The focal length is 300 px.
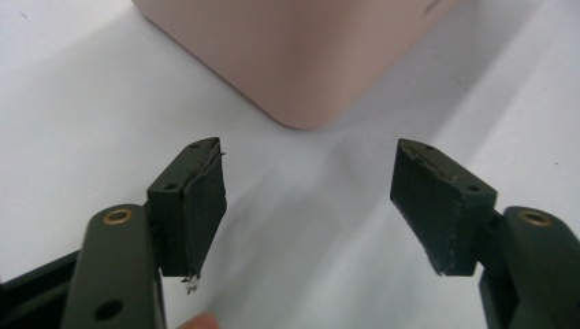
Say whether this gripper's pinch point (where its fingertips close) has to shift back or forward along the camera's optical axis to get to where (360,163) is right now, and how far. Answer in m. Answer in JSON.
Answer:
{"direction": "forward", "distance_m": 0.031}

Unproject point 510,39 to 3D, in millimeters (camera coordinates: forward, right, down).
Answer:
(188, 141, -80)

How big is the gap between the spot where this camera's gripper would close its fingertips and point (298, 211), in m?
0.031

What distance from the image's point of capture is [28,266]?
0.110 m

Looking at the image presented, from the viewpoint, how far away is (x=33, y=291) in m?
0.061

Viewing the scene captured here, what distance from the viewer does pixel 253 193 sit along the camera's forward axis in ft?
0.422

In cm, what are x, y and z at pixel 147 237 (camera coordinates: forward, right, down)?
(6.4, -3.1, 1.6)

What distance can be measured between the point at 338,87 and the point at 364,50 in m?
0.018

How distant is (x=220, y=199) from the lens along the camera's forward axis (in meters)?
0.099

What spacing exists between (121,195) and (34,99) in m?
0.073

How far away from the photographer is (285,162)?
0.137m

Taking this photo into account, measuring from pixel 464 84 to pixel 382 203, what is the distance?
9.3cm

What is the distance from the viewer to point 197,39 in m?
0.143

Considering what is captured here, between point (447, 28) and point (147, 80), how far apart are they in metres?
0.184

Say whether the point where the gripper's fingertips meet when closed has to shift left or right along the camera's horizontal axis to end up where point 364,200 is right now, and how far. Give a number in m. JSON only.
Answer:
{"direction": "right", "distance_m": 0.028}

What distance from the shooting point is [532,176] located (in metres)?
0.142

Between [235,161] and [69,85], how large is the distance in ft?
0.316

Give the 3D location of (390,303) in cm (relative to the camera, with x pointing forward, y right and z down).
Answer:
(11.2, 3.8, 5.2)

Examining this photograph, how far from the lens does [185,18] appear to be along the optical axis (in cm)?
13.9

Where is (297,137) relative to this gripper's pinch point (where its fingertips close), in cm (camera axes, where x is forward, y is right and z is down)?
(3.6, -0.1, -0.8)

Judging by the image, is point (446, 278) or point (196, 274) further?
point (446, 278)

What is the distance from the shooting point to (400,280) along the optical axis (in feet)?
0.380

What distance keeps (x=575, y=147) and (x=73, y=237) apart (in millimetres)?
237

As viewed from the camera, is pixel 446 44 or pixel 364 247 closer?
pixel 364 247

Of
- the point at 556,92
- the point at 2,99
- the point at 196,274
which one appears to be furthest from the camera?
the point at 556,92

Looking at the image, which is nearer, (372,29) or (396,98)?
(372,29)

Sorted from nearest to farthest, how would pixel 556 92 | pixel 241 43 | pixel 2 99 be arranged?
pixel 241 43
pixel 2 99
pixel 556 92
